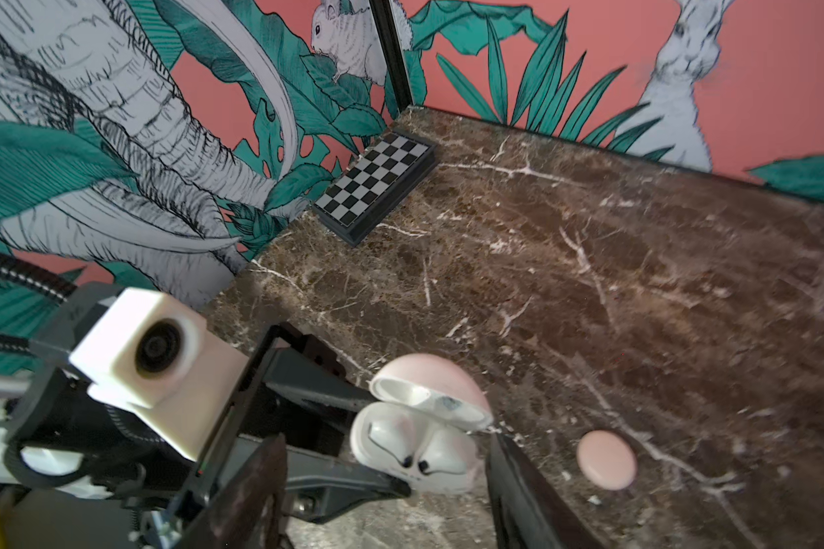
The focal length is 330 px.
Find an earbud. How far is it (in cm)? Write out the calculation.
Pixel: (448, 455)
Edge pixels: (424, 451), (476, 450)
Apparent span = √((476 − 424)² + (451 − 450)²) = 52 px
Physical span ≈ 2.0 cm
Distance from the camera = focal length × physical span / apparent span = 330 × 2.0 / 52 = 12.7 cm
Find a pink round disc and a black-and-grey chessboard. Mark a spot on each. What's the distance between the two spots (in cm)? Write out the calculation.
Pink round disc: at (603, 455), depth ≈ 33.4 cm
Black-and-grey chessboard: at (359, 199), depth ≈ 63.2 cm
Offset in the image plane ≈ 39.6 cm
Depth offset = 63.2 − 33.4 = 29.8 cm
Total distance = √(offset in the image plane² + depth offset²) = √(39.6² + 29.8²) = 49.6 cm
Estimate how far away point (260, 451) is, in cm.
8.6
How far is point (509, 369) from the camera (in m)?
0.424
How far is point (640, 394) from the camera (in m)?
0.369
